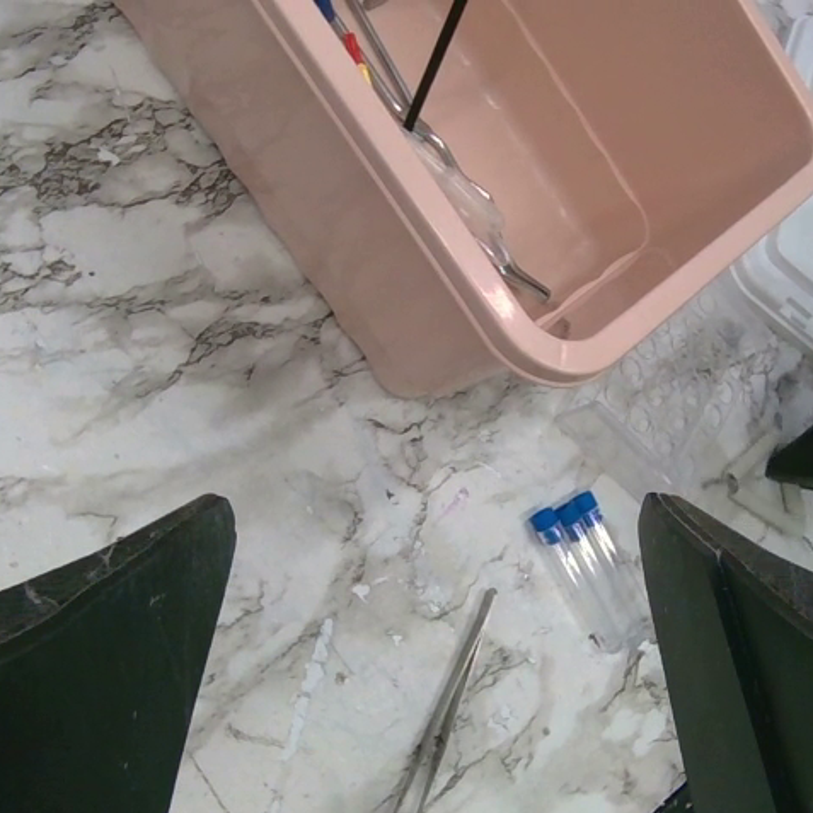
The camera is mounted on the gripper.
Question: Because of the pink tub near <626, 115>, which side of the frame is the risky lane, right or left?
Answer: right

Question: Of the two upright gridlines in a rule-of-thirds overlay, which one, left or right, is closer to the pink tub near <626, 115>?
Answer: right

